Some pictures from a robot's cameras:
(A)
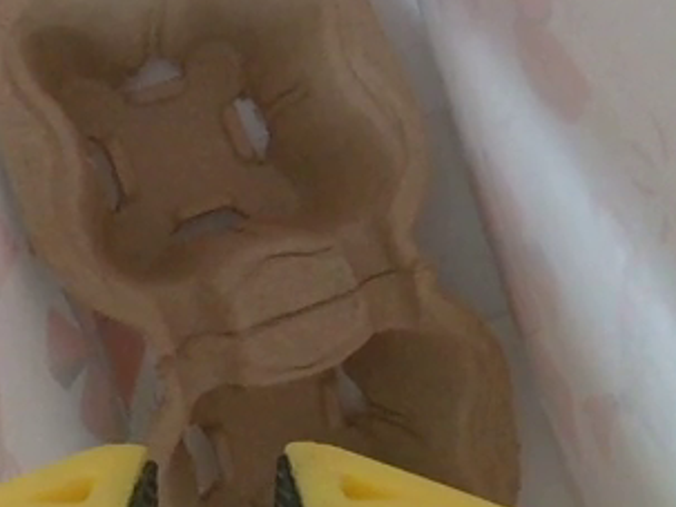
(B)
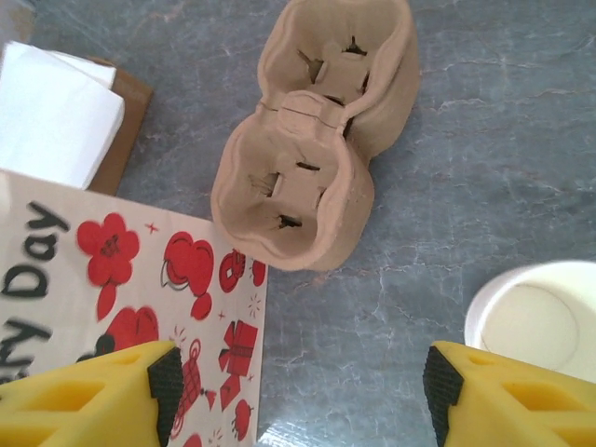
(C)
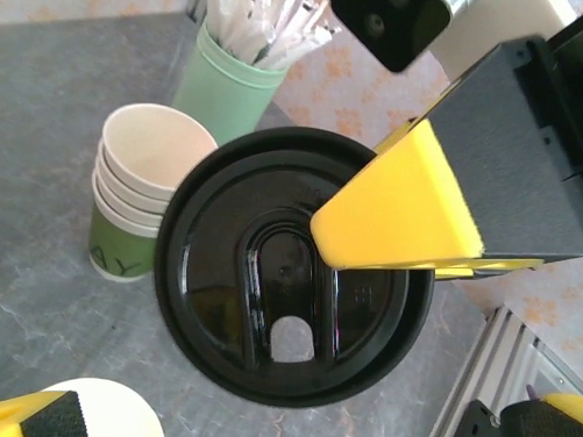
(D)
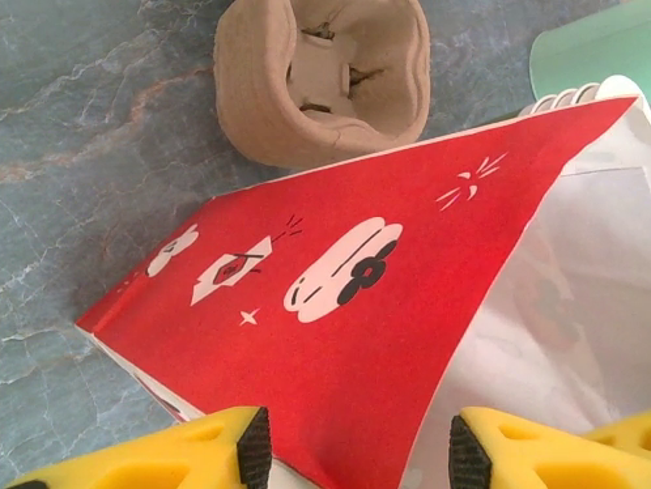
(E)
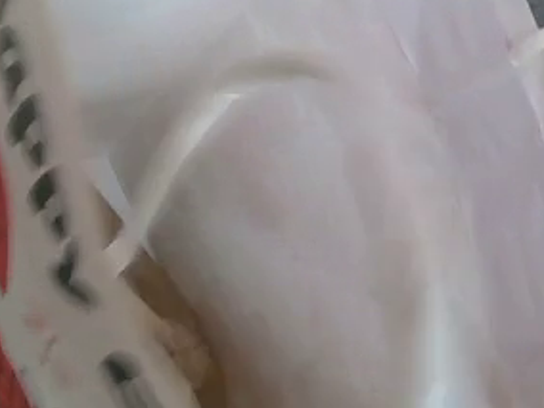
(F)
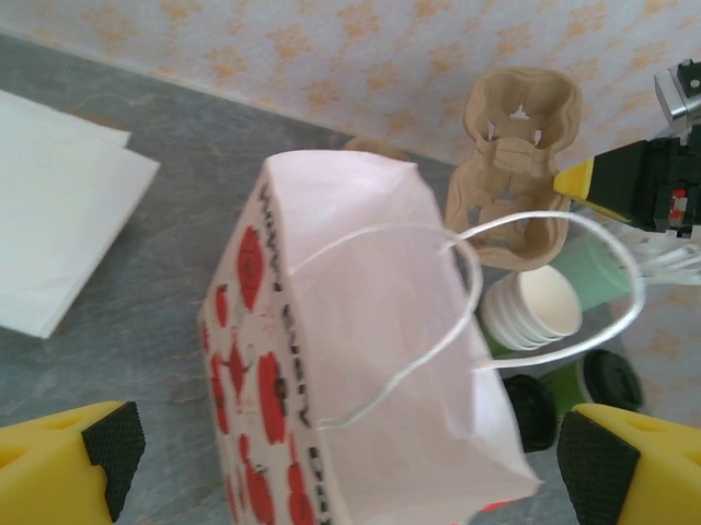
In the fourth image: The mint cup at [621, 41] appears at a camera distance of 458 millimetres.
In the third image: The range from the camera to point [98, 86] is 587 millimetres.
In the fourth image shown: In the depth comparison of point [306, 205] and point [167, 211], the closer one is point [306, 205].
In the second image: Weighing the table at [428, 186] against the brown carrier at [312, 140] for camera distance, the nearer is the brown carrier.
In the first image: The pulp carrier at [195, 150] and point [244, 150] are 14 millimetres apart.
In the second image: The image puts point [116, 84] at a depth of 417 millimetres.
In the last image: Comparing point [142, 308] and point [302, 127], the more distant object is point [302, 127].
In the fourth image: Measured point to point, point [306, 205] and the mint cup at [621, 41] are 417 millimetres apart.
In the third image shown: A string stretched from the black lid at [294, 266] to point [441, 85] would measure 600 millimetres.
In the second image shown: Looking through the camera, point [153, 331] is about 227 millimetres away.
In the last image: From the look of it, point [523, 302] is 453 millimetres from the camera.
